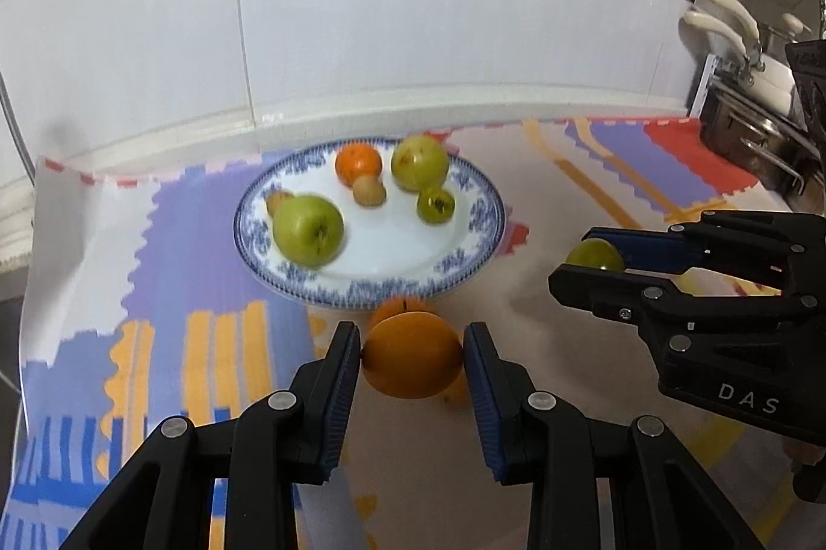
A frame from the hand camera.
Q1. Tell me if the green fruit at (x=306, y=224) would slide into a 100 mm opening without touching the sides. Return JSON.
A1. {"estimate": true}

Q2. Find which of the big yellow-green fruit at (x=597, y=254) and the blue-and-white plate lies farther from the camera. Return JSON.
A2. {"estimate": "blue-and-white plate"}

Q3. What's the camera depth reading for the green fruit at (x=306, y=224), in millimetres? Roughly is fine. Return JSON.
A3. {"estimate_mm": 229}

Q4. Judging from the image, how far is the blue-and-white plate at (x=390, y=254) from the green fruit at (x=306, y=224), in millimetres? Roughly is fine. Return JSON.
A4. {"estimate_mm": 66}

